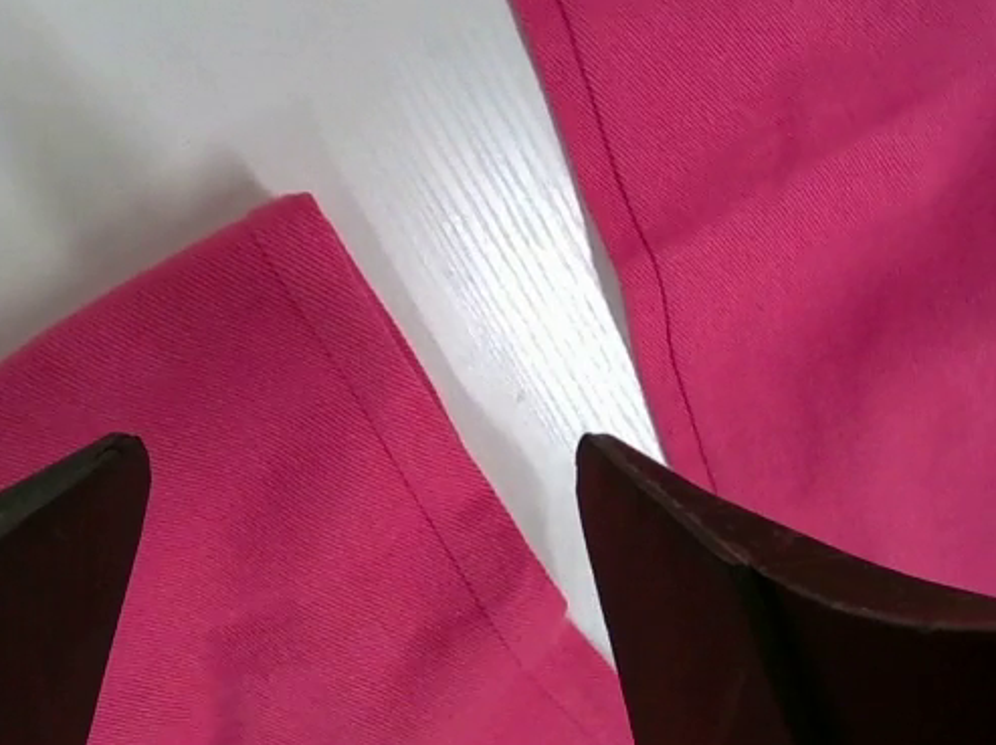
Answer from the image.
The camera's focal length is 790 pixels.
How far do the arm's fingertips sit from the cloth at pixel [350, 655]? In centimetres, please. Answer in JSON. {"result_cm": 10.7}
